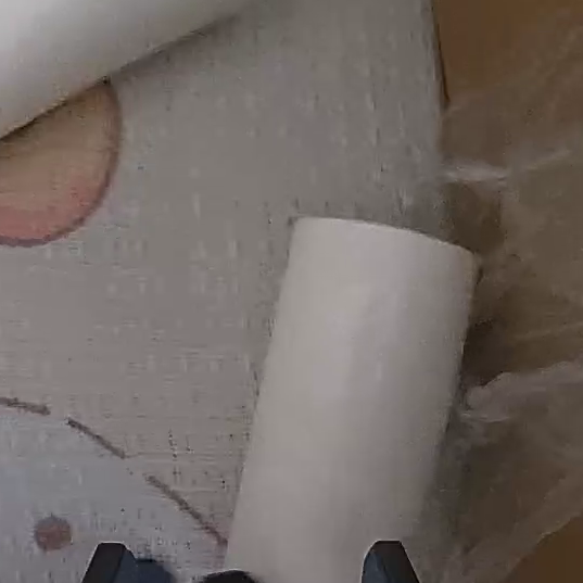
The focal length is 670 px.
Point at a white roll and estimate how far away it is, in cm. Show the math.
Position in the image: (359, 372)
Opposite edges: (251, 431), (434, 470)
Span in pixels = √((434 − 251)² + (470 − 431)²) = 187 px
Physical span ≈ 4.0 cm
Depth = focal length × physical span / span in pixels = 670 × 4.0 / 187 = 14.3 cm
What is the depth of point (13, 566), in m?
0.173
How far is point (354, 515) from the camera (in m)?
0.133
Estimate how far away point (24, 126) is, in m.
0.156
